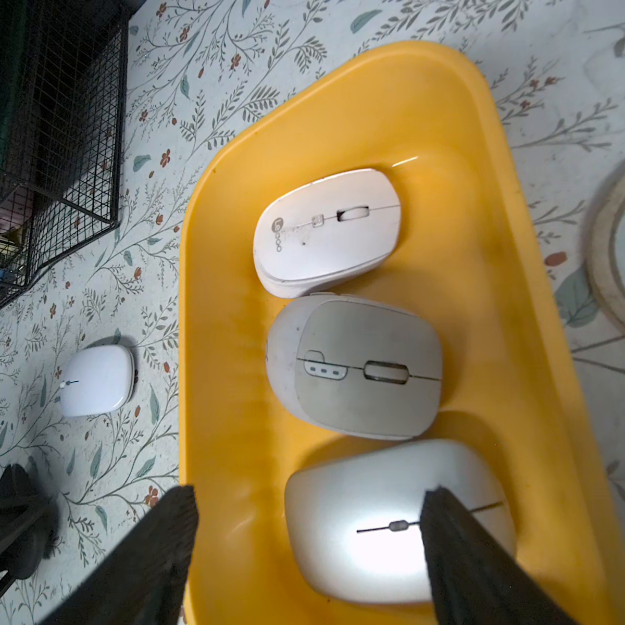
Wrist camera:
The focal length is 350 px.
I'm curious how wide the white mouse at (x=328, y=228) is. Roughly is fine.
6 cm.

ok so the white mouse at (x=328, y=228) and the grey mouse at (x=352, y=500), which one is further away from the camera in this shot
The white mouse.

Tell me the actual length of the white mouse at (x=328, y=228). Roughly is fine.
9 cm.

